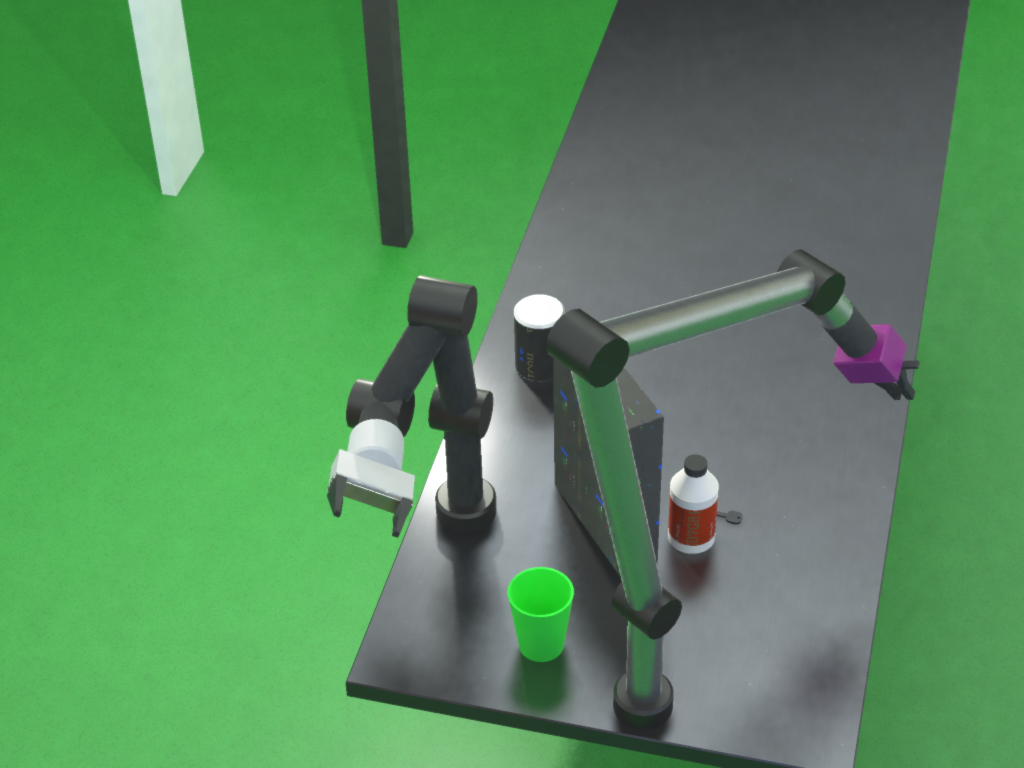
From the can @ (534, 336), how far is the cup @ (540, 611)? 0.47 m
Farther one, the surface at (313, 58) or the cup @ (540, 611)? the surface at (313, 58)
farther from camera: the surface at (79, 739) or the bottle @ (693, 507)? the surface at (79, 739)
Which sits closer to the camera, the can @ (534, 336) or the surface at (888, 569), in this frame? the can @ (534, 336)
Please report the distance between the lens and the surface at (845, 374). 2.41 m
